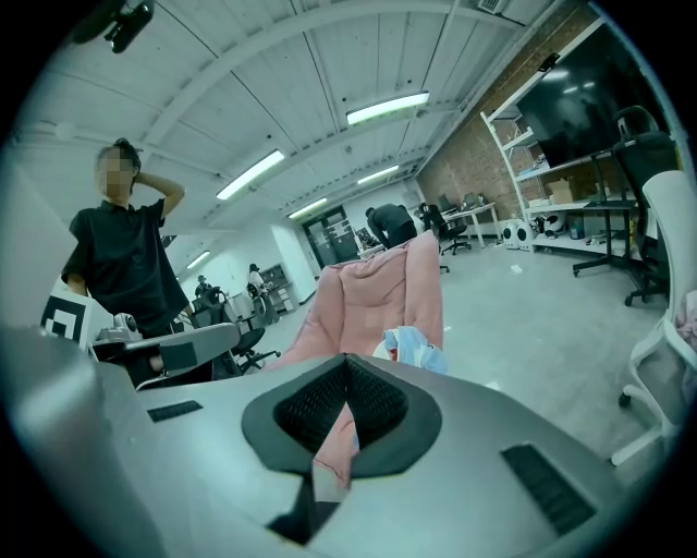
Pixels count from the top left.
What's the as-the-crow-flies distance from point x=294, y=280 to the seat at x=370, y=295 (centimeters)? approximately 375.1 centimeters
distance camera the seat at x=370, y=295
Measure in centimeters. approximately 70.2 centimeters
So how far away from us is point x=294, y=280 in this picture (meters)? approximately 4.140 meters
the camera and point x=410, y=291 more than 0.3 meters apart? yes
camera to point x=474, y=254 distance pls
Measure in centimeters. approximately 256.4 centimeters
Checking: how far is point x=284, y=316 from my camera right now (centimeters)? approximately 368.8 centimeters
